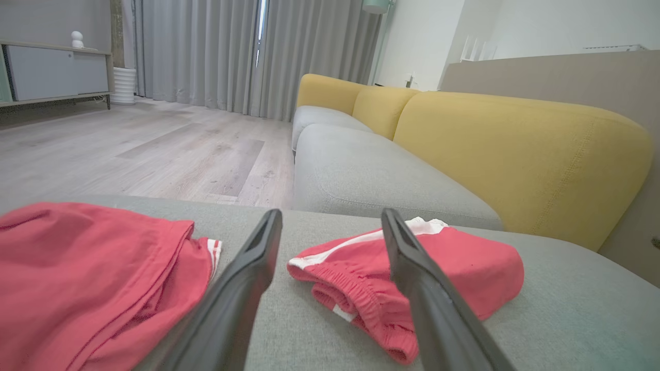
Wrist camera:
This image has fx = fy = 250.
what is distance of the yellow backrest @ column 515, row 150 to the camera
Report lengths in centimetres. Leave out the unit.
75.0
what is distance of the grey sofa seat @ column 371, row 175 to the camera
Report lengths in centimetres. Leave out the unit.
71.0
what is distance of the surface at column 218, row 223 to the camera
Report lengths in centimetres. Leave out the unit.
33.2
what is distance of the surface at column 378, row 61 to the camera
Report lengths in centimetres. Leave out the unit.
306.0
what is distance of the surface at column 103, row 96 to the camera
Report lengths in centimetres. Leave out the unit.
239.8
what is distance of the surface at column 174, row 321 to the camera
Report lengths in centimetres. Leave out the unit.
17.0
